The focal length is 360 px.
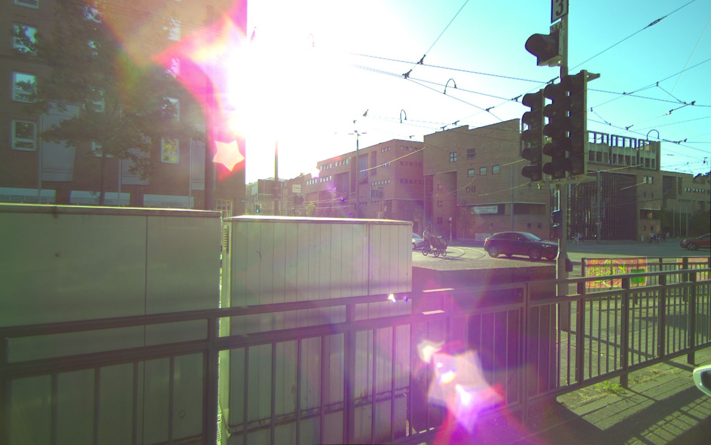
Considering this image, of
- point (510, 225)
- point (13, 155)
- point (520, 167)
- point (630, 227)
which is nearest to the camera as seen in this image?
point (520, 167)

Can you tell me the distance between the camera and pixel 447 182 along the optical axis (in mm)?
73745

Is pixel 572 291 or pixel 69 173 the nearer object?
pixel 572 291

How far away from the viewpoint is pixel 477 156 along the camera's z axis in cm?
6769

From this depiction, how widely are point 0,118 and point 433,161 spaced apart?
6567 cm

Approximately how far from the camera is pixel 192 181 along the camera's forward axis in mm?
21965

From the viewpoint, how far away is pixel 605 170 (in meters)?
72.9

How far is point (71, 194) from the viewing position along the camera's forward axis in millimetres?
22508

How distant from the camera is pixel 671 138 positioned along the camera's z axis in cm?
1595

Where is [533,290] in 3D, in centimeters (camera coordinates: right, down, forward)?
(453, 161, 942)

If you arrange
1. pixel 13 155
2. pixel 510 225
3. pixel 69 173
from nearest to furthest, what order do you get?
pixel 69 173 < pixel 13 155 < pixel 510 225

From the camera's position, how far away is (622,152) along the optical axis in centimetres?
7336

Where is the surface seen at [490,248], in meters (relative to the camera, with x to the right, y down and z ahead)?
(8.24, 1.37, 22.69)

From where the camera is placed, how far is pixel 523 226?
6293cm

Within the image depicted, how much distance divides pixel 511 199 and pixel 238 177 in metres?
49.6

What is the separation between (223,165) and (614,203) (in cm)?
7003

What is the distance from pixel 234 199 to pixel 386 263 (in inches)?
629

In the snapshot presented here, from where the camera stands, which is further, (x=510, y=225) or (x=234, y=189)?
(x=510, y=225)

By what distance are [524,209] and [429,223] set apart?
17.2 meters

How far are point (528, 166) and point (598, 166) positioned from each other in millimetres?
78831

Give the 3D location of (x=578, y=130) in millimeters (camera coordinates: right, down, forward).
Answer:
(2984, -1235, 4948)

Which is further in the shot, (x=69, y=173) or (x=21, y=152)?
(x=21, y=152)

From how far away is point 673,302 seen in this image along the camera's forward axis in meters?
3.80
